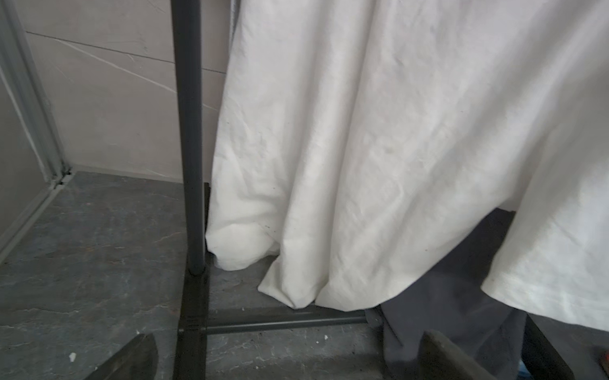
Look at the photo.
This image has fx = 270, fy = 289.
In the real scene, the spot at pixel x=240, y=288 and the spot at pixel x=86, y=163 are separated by 42.6 cm, point to point.
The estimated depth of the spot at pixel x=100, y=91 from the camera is 46.8 cm.
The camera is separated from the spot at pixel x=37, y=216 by 43.4 cm.
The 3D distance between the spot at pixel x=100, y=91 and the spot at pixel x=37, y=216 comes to 23.1 cm.
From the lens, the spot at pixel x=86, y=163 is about 54.4 cm away.
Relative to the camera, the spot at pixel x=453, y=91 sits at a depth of 24.6 cm.
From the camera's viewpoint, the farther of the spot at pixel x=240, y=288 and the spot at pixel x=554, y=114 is the spot at pixel x=240, y=288.
